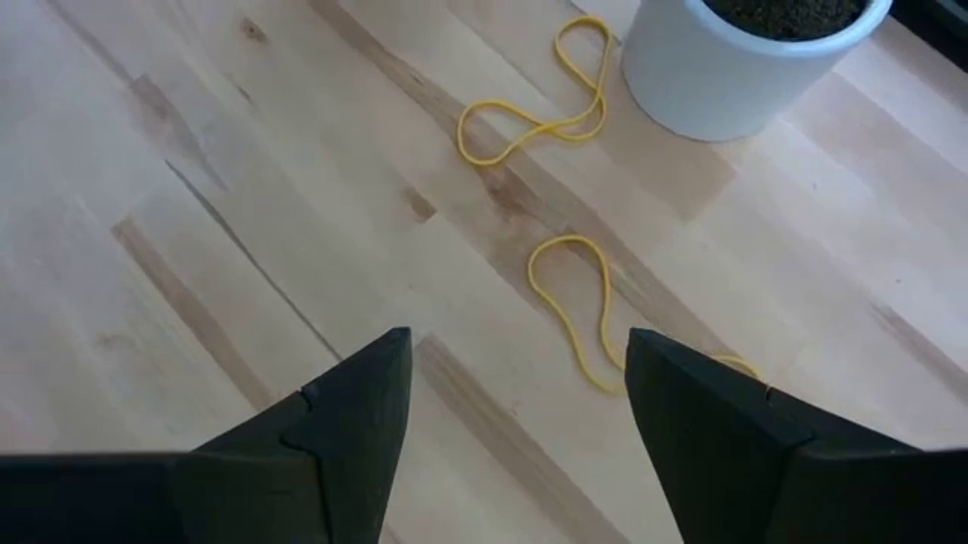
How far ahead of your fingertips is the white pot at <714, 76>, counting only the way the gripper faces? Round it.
0.14 m ahead.
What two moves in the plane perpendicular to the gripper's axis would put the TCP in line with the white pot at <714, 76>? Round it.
The in-plane displacement from the gripper axis to the white pot at <714, 76> amounts to 0.09 m to the right and 0.06 m up.
